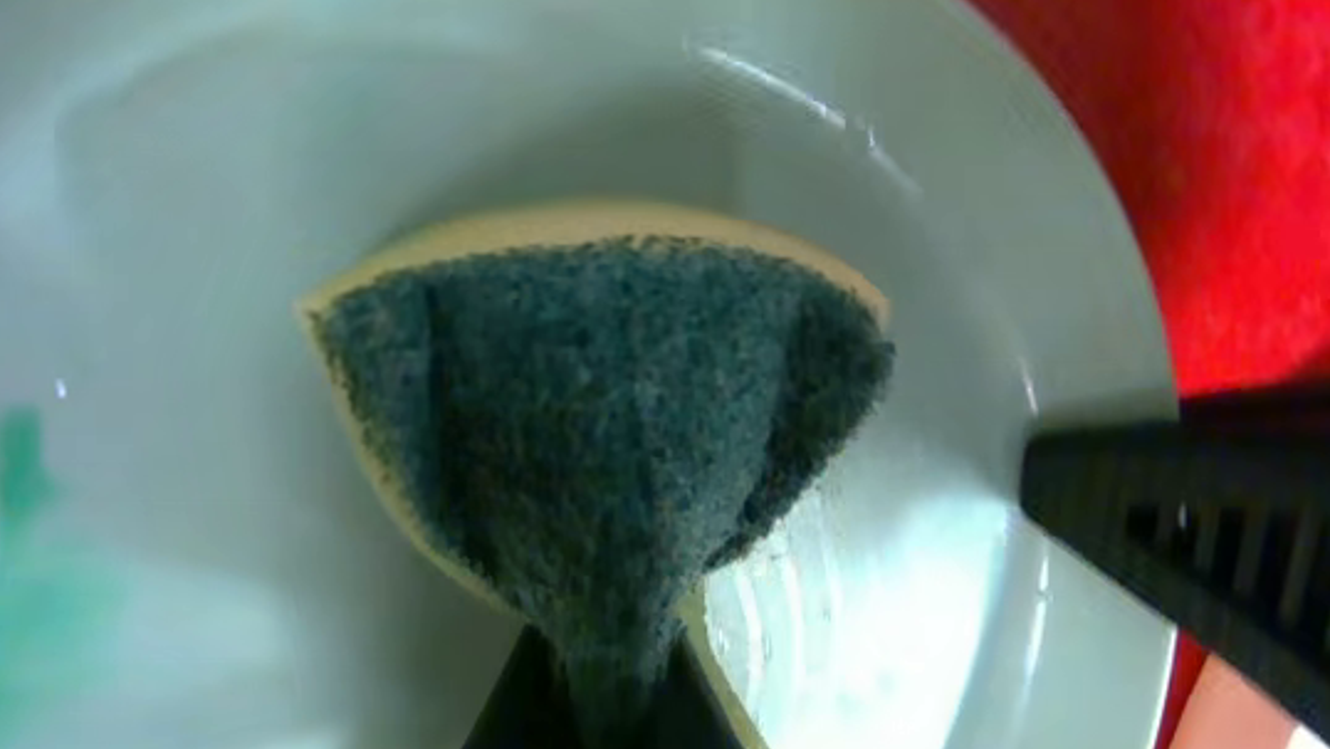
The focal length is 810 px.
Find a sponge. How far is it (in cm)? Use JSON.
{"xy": [597, 399], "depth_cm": 7.5}
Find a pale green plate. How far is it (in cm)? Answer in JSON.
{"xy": [312, 102], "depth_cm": 8.5}
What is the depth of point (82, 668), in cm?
8.5
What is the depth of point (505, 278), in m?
0.075
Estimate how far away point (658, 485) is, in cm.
7.6
